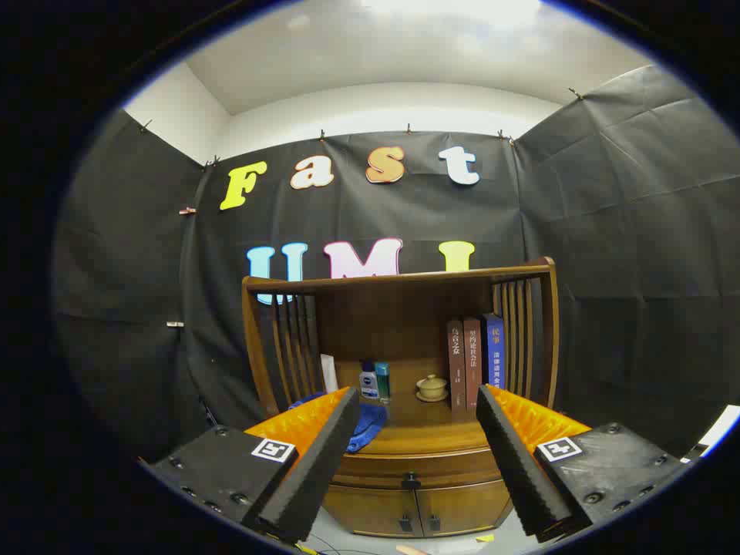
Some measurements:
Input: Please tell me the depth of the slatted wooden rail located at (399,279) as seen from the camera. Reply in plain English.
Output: Measured from the camera, the slatted wooden rail located at (399,279) is 0.39 metres away.
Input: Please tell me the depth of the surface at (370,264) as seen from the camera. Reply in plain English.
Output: Measured from the camera, the surface at (370,264) is 1.11 metres away.
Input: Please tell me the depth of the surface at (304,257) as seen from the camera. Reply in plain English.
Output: Measured from the camera, the surface at (304,257) is 1.15 metres away.
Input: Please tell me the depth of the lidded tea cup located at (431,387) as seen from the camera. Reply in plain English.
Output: Measured from the camera, the lidded tea cup located at (431,387) is 0.58 metres away.
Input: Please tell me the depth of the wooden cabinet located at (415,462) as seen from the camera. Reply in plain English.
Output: Measured from the camera, the wooden cabinet located at (415,462) is 0.34 metres away.
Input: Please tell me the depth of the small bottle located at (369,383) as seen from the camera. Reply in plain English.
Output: Measured from the camera, the small bottle located at (369,383) is 0.66 metres away.
